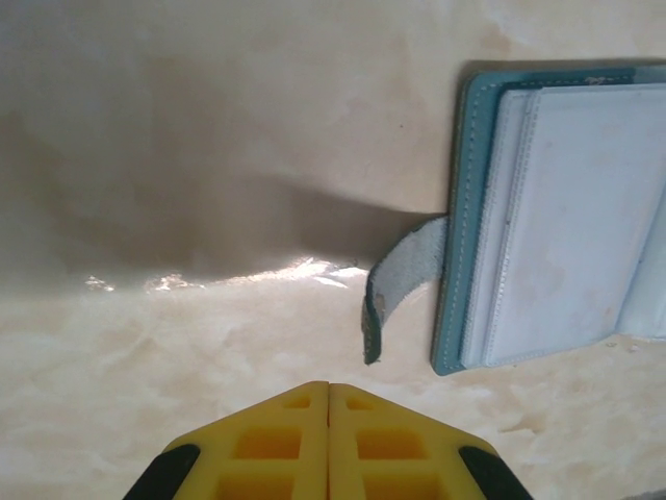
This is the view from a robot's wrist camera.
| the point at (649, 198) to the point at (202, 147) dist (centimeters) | 14.3 |
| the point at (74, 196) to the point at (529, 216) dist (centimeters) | 12.7 |
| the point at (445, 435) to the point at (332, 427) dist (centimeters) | 1.9 |
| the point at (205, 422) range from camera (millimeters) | 138 |
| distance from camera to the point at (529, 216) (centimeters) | 12.6 |
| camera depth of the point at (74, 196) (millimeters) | 98 |
